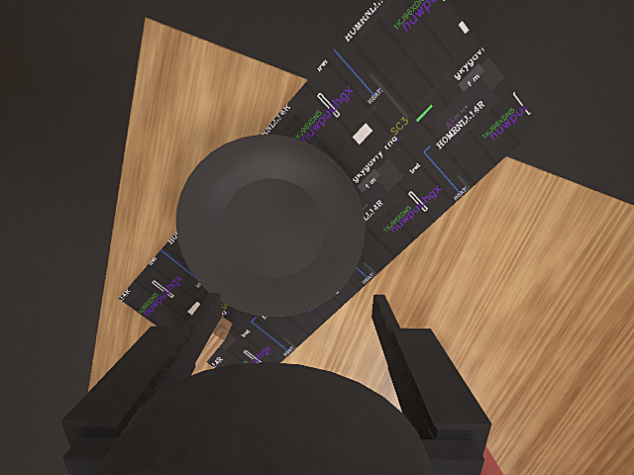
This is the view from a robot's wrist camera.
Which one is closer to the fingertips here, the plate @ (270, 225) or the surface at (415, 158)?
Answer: the plate @ (270, 225)
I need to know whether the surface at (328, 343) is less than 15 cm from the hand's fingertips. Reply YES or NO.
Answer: NO
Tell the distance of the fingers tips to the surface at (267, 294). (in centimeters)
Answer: around 21.8 cm
